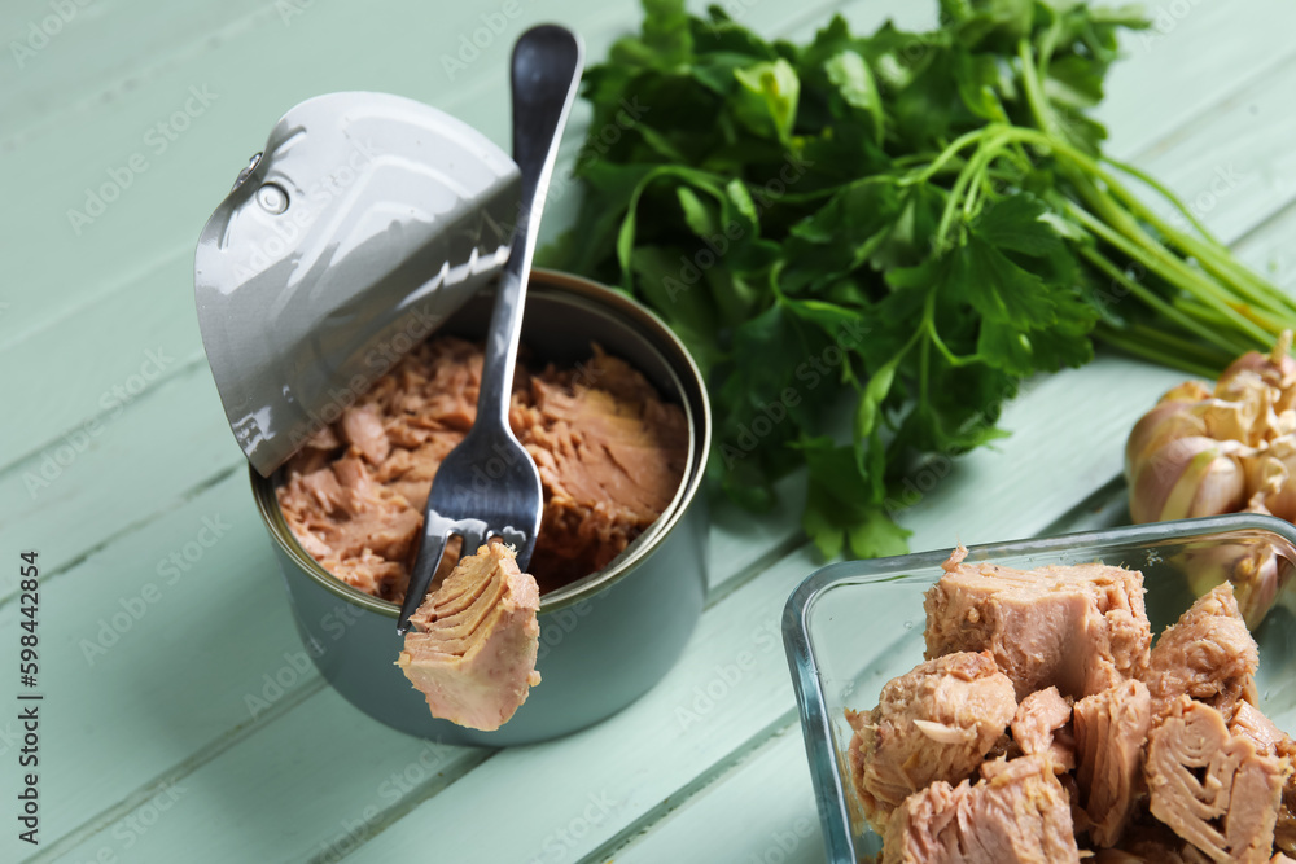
I want to know how far the tin can at <577, 615> is from the camera. About 32.1 cm from the camera.
Does the camera see the peeled back metal lid from a shorter distance than the surface at <66, 306>? Answer yes or no. yes
How far is the metal fork from where the picture was taken? About 33.4 cm.
What is the depth value of the tuna chunk at <1043, 622>? It's about 29.8 cm away.
Find the distance between the opened tin can at <376, 295> and the camera. 33.1 cm.
Give the depth of the surface at <500, 181> relative to the camera. It's 34.5 cm away.
Tell me how far it is between the opened tin can at <376, 295> and the tuna chunk at <1043, 622>. About 13.3 cm apart.
